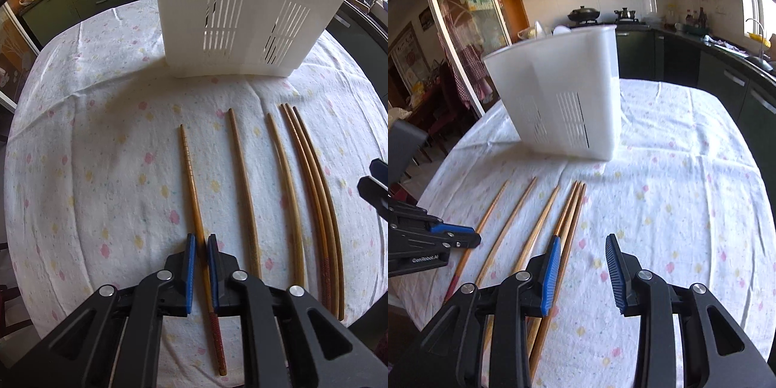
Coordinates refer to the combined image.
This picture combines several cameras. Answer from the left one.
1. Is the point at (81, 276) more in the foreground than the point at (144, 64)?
Yes
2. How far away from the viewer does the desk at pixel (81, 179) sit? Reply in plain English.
From the look of it, the desk at pixel (81, 179) is 5.3 inches from the camera.
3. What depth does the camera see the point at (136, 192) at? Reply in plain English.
From where the picture was taken, the point at (136, 192) is about 5.2 inches away.
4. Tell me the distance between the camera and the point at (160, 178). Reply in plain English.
The camera is separated from the point at (160, 178) by 5.3 inches.
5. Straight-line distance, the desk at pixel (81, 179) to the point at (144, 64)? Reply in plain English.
As the crow flies, the desk at pixel (81, 179) to the point at (144, 64) is 5.2 inches.
